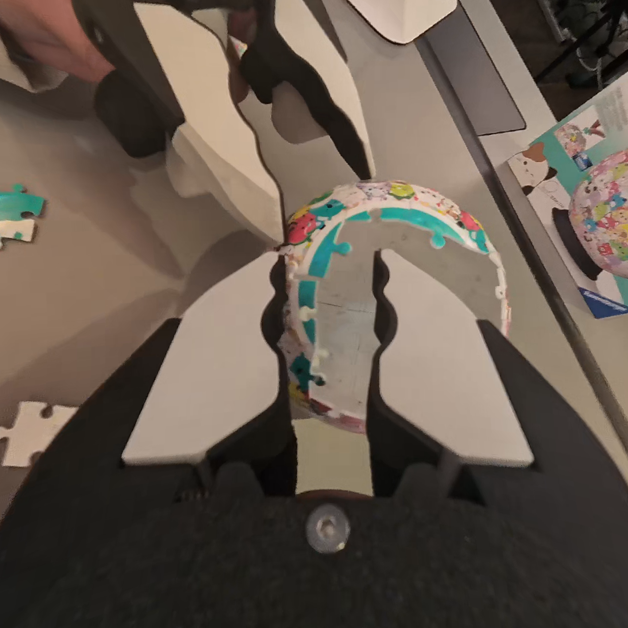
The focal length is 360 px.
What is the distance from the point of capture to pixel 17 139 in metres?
0.213

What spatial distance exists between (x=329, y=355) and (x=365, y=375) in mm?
17

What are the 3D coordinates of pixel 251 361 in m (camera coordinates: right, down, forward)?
(-0.013, 0.010, 0.082)

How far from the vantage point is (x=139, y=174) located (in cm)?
23.3

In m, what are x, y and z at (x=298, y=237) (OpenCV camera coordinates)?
(-0.006, -0.033, 0.148)

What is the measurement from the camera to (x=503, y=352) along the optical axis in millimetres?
82

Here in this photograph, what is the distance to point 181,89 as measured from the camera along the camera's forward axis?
12.0 centimetres

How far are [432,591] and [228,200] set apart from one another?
129 millimetres

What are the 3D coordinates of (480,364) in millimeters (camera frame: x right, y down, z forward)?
(38, 11, 80)

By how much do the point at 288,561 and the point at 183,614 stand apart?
13 mm

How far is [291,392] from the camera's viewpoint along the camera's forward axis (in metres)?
0.160

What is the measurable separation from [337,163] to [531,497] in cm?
28.0

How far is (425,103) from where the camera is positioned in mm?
343

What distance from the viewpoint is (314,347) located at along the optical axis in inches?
5.60

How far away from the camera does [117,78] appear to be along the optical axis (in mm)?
139

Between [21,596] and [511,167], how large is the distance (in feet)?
1.465

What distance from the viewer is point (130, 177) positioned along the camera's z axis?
0.231 meters

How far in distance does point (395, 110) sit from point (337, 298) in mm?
280
